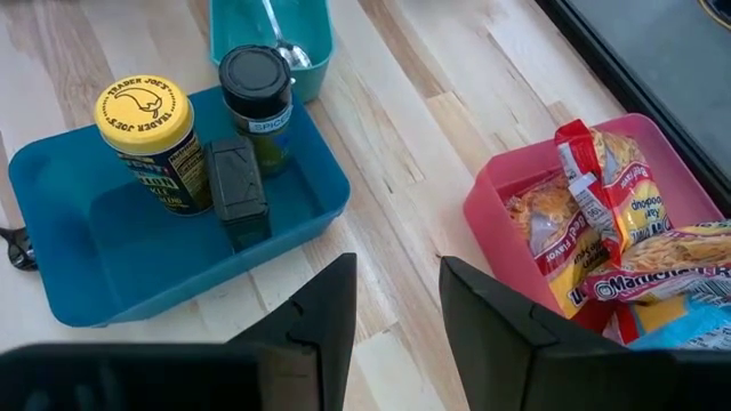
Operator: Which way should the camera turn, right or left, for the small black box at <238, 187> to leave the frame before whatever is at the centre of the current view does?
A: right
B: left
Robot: A
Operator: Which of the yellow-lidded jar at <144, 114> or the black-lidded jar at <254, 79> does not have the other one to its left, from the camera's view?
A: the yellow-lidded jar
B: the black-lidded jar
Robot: A
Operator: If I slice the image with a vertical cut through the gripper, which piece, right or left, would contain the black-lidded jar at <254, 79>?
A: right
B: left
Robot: B
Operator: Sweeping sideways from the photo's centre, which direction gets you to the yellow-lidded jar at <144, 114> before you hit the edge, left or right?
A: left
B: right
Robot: A
